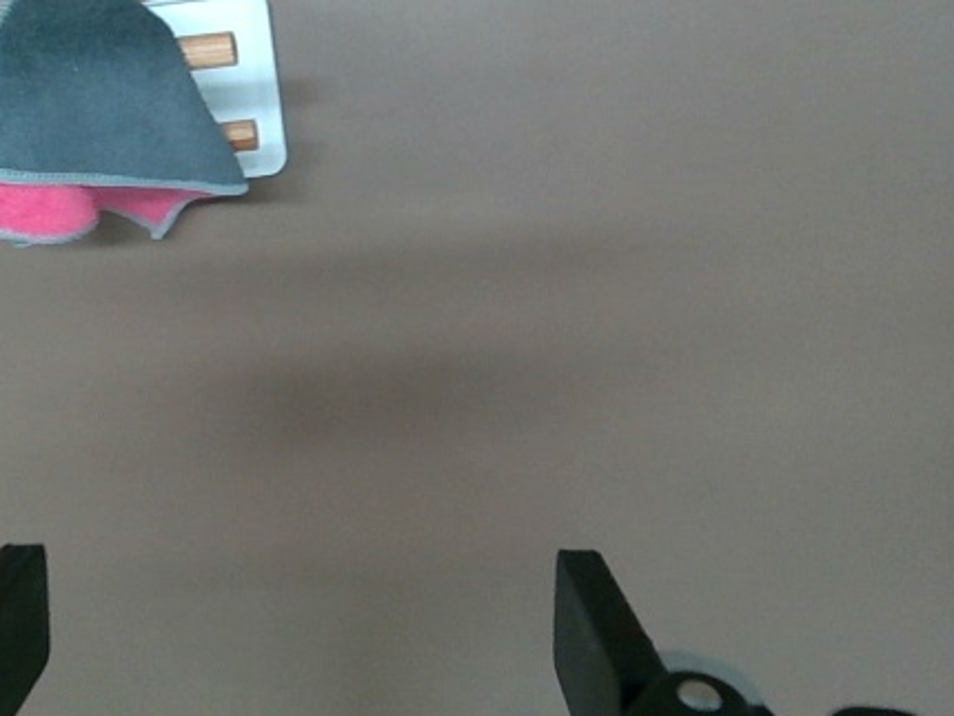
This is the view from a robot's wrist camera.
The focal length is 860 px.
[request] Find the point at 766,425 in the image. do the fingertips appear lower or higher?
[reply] lower
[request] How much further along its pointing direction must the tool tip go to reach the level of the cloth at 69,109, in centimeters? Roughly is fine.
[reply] 21
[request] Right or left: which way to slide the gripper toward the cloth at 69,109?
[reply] left
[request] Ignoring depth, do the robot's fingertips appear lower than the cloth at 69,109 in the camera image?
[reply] yes
